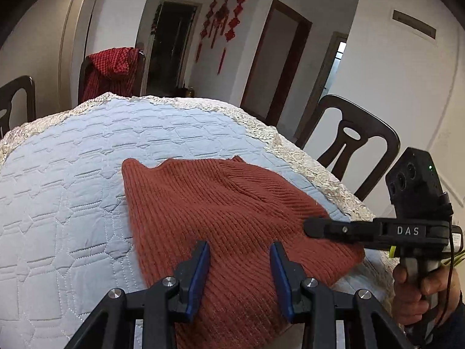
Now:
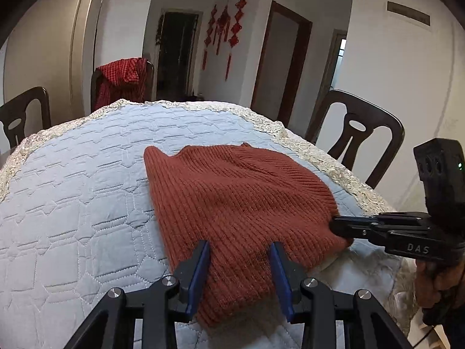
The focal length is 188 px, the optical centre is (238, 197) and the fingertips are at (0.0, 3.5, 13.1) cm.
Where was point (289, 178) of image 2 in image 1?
[281, 205]
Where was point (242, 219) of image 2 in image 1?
[230, 265]
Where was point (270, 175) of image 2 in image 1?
[261, 202]
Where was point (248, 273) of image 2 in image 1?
[242, 326]
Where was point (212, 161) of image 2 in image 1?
[197, 179]
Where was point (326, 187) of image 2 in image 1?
[321, 210]
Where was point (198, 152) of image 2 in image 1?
[181, 167]
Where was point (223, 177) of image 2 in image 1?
[208, 202]
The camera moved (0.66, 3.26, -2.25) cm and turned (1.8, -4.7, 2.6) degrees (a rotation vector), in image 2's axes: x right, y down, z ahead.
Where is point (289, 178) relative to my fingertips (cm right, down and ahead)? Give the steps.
Same point in image 1: (281, 205)
Lens distortion: small
Corrected for the turn = (281, 205) rotated by (-1.8, 4.7, -2.6) degrees = (298, 209)
Shift in y = 209 - 178 = 31 px
Pixels from centre = 209 - 197 = 12 px
Depth = (focal length * move down - pixels from centre * move ahead) / shift = (188 * 3.26 - 12 * (-2.25)) / 31 = (612.88 - (-27)) / 31 = 639.88 / 31 = 20.6 cm
Right of the camera = (x - centre x) * depth / focal length = (289 - 238) * 20.6 / 188 = 5.6 cm
Down from the camera = (y - centre y) * depth / focal length = (178 - 197) * 20.6 / 188 = -2.1 cm
Offset = (right, down, depth) - fingertips = (5.6, -2.1, 20.6) - (0.0, 3.5, 13.1) = (5.6, -5.6, 7.5) cm
Is that point where the fingertips would close? no
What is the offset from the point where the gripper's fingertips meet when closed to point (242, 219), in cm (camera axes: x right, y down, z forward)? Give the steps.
Same point in image 1: (230, 265)
Lens distortion: small
Corrected for the turn = (230, 265) rotated by (-1.8, 4.7, -2.6) degrees = (249, 272)
Shift in y = 272 - 219 = 53 px
Pixels from centre = 272 - 197 = 75 px
Depth = (focal length * move down - pixels from centre * move ahead) / shift = (188 * 3.26 - 75 * (-2.25)) / 53 = (612.88 - (-168.75)) / 53 = 781.63 / 53 = 14.7 cm
Right of the camera = (x - centre x) * depth / focal length = (242 - 238) * 14.7 / 188 = 0.3 cm
Down from the camera = (y - centre y) * depth / focal length = (219 - 197) * 14.7 / 188 = 1.7 cm
Offset = (right, down, depth) - fingertips = (0.3, 1.7, 14.7) - (0.0, 3.5, 13.1) = (0.3, -1.8, 1.6) cm
Is that point where the fingertips would close? no
